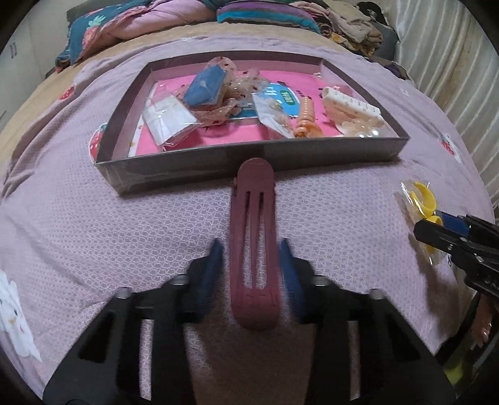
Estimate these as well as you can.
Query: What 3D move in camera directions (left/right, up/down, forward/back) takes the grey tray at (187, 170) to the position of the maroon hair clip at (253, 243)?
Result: Right 46 mm, down 47 mm, back 13 mm
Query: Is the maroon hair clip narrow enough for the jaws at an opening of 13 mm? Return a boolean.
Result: False
